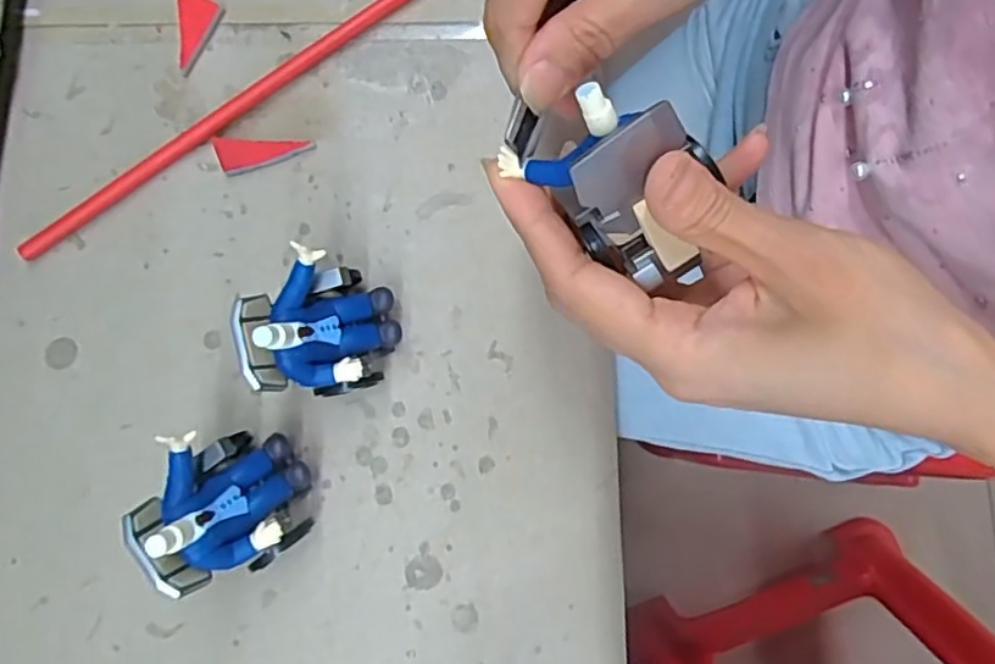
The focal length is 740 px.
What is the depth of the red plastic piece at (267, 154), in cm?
32.6
